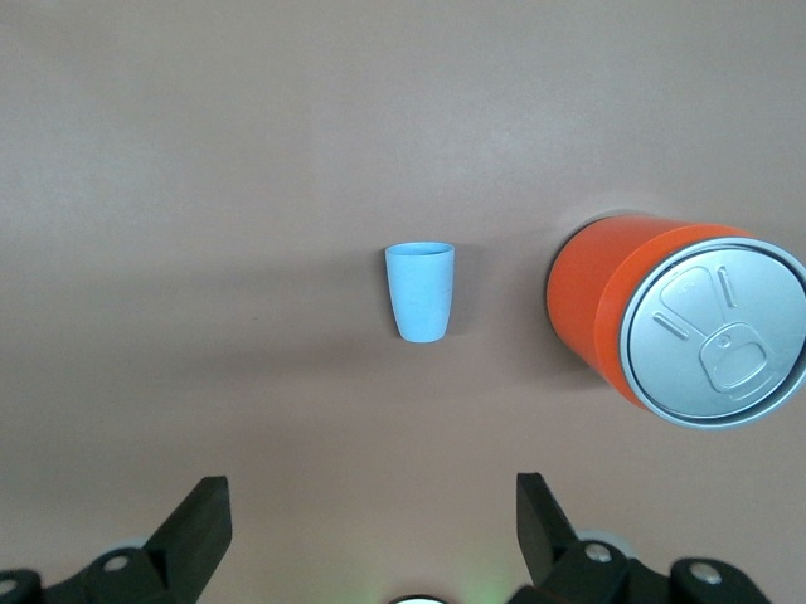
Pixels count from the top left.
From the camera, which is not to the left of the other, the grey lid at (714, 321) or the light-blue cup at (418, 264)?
the grey lid
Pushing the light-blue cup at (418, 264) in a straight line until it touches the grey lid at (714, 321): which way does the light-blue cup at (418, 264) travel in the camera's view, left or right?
right
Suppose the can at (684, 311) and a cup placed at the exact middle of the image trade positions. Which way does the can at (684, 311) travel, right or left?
left
